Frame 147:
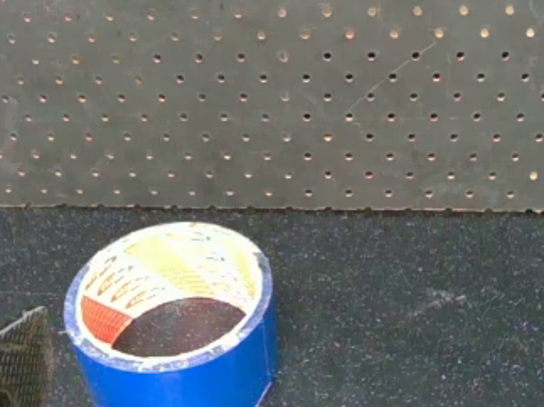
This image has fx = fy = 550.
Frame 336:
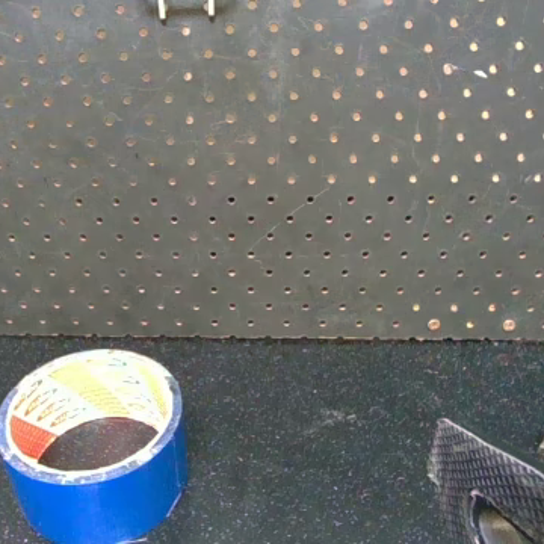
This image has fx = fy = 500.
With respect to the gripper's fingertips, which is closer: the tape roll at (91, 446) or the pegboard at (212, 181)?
The tape roll.
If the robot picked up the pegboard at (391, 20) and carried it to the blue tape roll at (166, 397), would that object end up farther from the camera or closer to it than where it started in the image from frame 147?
Closer.
